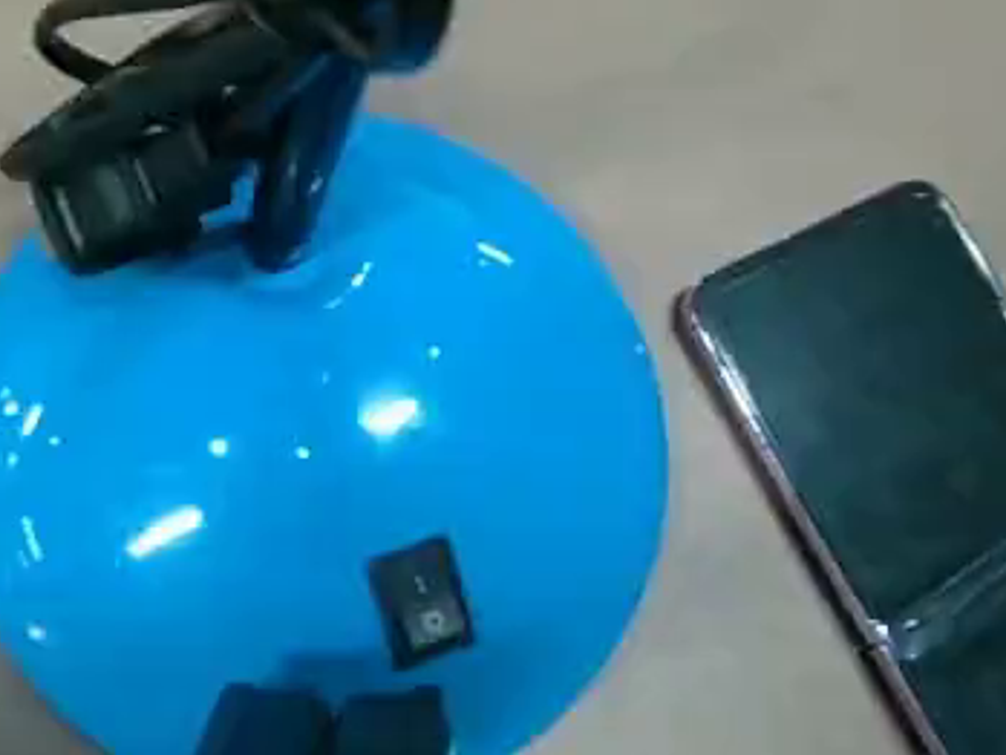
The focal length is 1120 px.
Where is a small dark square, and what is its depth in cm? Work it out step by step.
Position in the image: (422, 597)
Endpoints: (405, 549), (437, 656)
Apparent size = sqrt((437 - 405)^2 + (656 - 549)^2) = 112 px
True size ≈ 1.9 cm
Distance from the camera = focal length * true size / apparent size = 1120 * 1.9 / 112 = 19.0 cm
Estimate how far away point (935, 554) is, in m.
0.235
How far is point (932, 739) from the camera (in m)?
0.225
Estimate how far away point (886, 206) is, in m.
0.255
